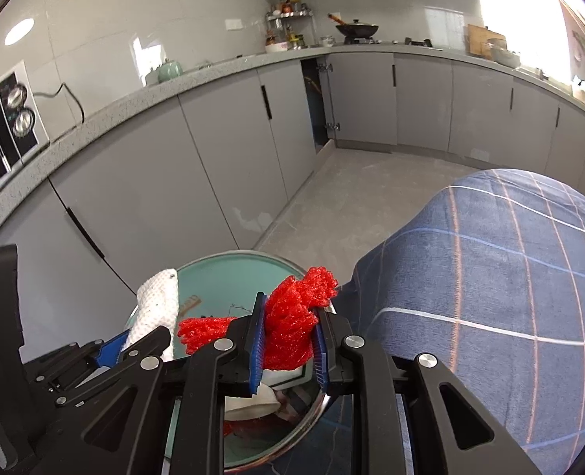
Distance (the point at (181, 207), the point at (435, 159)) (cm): 162.9
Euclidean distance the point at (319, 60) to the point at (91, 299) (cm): 171.7
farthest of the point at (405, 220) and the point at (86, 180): point at (405, 220)
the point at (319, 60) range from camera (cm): 129.3
